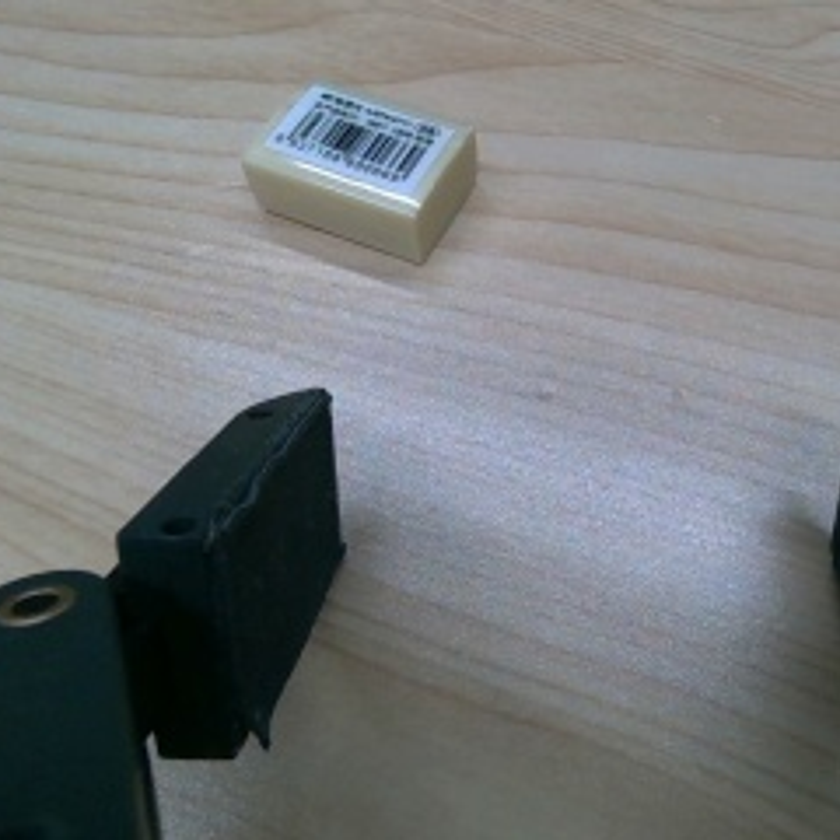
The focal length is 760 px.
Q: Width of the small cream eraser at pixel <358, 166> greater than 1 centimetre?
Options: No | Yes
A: Yes
